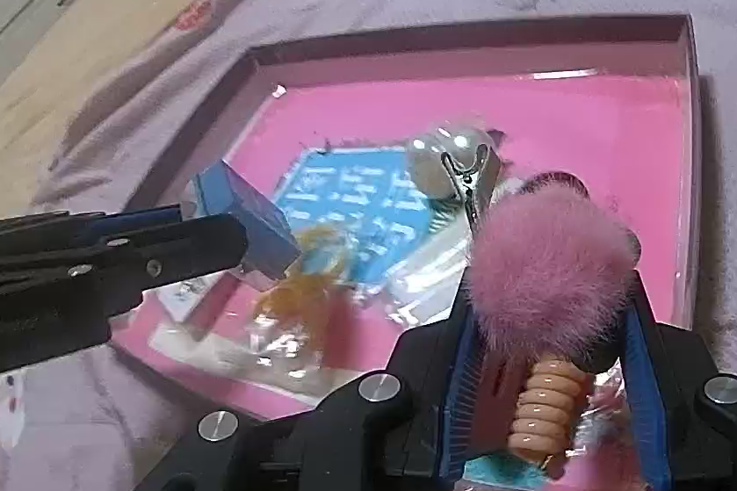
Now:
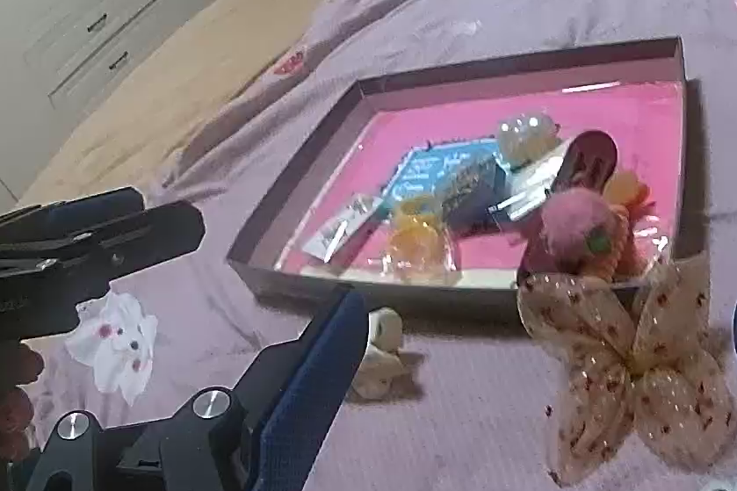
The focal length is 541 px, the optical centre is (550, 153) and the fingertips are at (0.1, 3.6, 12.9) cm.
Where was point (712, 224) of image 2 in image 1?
[729, 336]
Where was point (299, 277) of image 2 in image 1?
[144, 346]
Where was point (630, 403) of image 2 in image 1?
out of view
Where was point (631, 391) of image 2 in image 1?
out of view
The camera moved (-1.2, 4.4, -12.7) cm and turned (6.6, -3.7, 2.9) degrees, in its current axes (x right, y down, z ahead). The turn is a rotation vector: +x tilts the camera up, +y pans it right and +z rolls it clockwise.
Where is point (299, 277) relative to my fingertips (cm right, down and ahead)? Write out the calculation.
Same point in image 1: (144, 346)
Lens distortion: too large to triangulate
Depth by eye ≈ 29.8 cm
Right of the camera ≈ -15.2 cm
Down from the camera ≈ 7.6 cm
Offset = (right, down, depth) - fingertips = (-15.2, 7.6, 29.8) - (0.1, 3.6, 12.9) = (-15.3, 4.0, 16.9) cm
Between the fingers? no
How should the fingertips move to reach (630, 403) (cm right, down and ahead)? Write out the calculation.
Same point in image 1: out of view, so can't triangulate
Depth by eye ≈ 21.6 cm
Right of the camera ≈ 3.5 cm
Down from the camera ≈ 10.9 cm
Offset = (right, down, depth) - fingertips = (3.5, 10.9, 21.6) - (0.1, 3.6, 12.9) = (3.4, 7.3, 8.7) cm
Between the fingers? no
